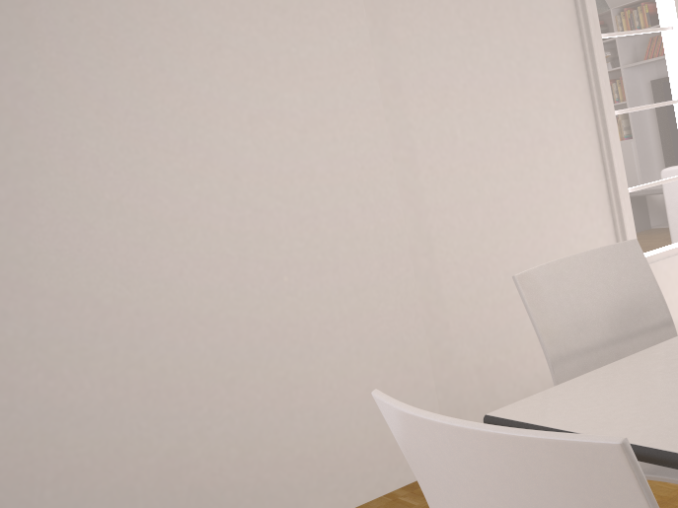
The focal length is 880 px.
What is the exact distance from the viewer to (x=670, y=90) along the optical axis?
480cm

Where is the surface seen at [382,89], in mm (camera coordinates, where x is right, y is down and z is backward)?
(185, -703, -3706)

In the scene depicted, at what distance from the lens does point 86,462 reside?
9.29ft

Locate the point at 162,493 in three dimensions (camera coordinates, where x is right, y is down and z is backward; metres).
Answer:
(-0.59, 0.80, -2.97)

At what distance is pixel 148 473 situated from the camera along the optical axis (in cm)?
294

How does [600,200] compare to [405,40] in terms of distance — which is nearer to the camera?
[405,40]

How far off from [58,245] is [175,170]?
474 mm

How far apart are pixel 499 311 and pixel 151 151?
6.04ft

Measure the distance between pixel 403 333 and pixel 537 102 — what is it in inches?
56.4

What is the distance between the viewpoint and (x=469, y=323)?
3.93 meters

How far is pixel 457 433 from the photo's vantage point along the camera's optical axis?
112 cm

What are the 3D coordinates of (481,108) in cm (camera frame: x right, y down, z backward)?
(65, -67, -400)

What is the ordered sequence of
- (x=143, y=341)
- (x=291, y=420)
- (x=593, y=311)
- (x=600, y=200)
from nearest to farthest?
(x=593, y=311), (x=143, y=341), (x=291, y=420), (x=600, y=200)

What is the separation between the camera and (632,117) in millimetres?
4620

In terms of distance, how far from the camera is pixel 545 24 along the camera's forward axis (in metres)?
4.23

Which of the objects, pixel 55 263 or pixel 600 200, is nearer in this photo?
pixel 55 263

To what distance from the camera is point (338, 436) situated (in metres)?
3.34

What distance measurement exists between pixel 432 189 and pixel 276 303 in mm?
1006

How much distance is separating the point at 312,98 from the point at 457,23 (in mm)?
1003

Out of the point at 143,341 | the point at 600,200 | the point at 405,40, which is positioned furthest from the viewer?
the point at 600,200

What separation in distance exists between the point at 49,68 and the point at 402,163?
5.11 ft

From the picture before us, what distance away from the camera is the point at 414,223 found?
3.78 meters
